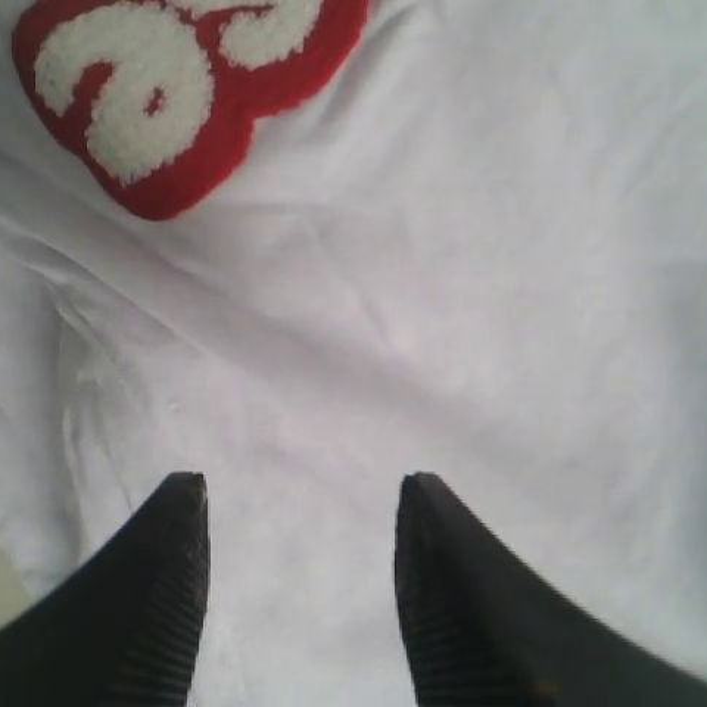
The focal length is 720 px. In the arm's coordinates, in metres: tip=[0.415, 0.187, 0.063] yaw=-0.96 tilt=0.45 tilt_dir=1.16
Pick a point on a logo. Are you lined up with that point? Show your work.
Logo: at (178, 89)
Going straight down, the gripper lands at: (354, 460)
Error right in the image ≈ -0.045 m
Error up in the image ≈ 0.091 m
Image right, in the arm's axes = (cos(yaw), sin(yaw)) = (cos(-0.96), sin(-0.96)) = (0.574, -0.819)
Image up, in the arm's axes = (-sin(yaw), cos(yaw)) = (0.819, 0.574)
Move = error right * image right + error up * image up = -0.045 * (0.574, -0.819) + 0.091 * (0.819, 0.574) = (0.049, 0.089) m
Target = tip + move = (0.415, 0.187) + (0.049, 0.089) = (0.464, 0.276) m
Distance to move = sqrt(0.049^2 + 0.089^2) = 0.102 m
Lined up (within 0.02 m)? 0.102 >= 0.02, so no
